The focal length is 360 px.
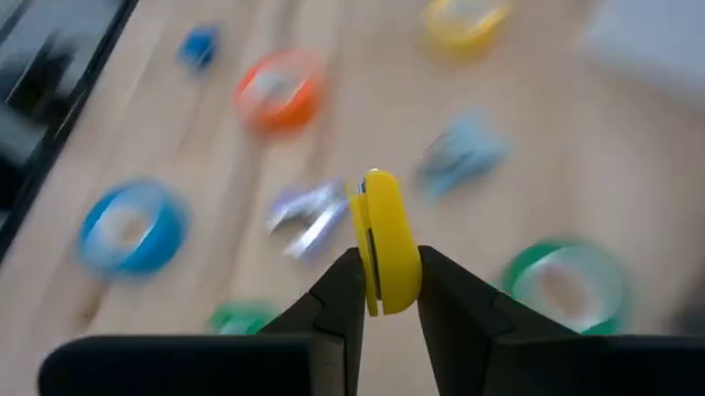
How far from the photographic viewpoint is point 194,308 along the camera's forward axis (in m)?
0.239

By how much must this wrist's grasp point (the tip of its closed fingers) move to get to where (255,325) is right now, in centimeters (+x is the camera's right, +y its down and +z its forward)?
(-7.1, 5.8, 10.7)

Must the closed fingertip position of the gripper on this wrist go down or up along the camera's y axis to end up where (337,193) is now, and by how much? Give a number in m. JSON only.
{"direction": "up", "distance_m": 0.024}

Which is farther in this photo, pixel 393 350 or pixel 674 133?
pixel 674 133

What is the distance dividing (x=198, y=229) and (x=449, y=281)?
0.755 feet

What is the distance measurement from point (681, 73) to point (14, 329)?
51.0cm

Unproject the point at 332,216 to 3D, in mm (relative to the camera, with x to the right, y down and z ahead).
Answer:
(-15, 11, 243)

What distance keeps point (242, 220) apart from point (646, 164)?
0.295 metres

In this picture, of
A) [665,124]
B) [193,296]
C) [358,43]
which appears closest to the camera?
[193,296]

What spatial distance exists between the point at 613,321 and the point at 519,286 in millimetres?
50

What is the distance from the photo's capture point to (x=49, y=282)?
0.844 feet

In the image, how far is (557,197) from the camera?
0.813ft

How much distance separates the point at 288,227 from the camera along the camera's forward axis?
253mm

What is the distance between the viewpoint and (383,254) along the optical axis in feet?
0.307

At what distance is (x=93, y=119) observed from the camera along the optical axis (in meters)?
0.322

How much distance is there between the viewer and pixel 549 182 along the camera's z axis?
0.831ft

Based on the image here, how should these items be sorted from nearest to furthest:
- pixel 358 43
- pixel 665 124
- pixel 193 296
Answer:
1. pixel 193 296
2. pixel 665 124
3. pixel 358 43

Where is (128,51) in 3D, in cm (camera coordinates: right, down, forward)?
(-22.9, -15.2, 35.7)

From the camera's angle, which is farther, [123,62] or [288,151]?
[123,62]

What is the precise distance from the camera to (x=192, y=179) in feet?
0.931

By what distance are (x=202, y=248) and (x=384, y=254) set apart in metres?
0.203

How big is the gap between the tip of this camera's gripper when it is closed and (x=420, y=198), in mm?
154

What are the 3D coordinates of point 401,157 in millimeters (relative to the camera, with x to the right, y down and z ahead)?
(37, -33, 273)

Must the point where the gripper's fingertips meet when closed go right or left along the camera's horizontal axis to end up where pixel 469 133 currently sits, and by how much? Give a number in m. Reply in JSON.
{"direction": "right", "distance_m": 0.064}

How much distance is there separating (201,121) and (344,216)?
0.159 meters

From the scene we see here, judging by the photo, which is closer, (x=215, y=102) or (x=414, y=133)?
(x=414, y=133)

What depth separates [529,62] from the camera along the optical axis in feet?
0.991
